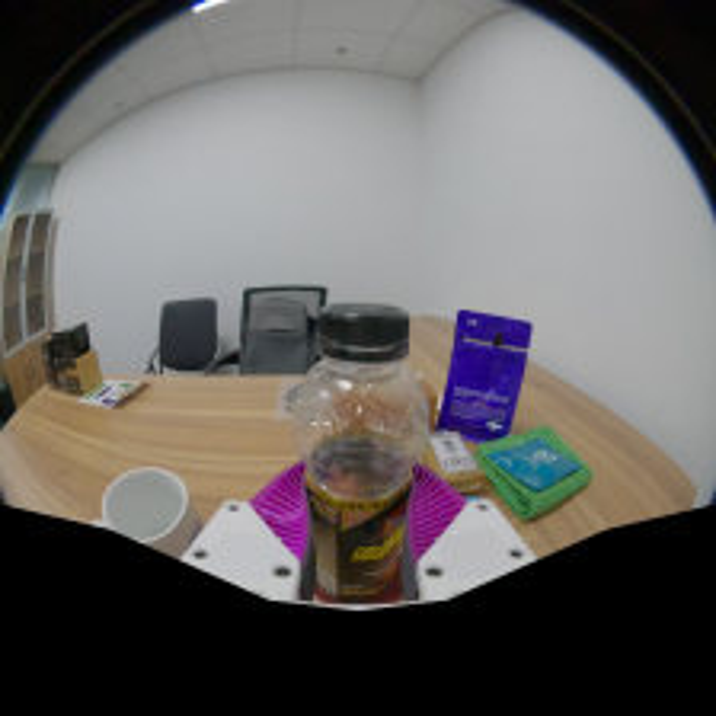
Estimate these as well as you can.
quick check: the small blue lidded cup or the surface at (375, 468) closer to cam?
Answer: not in this picture
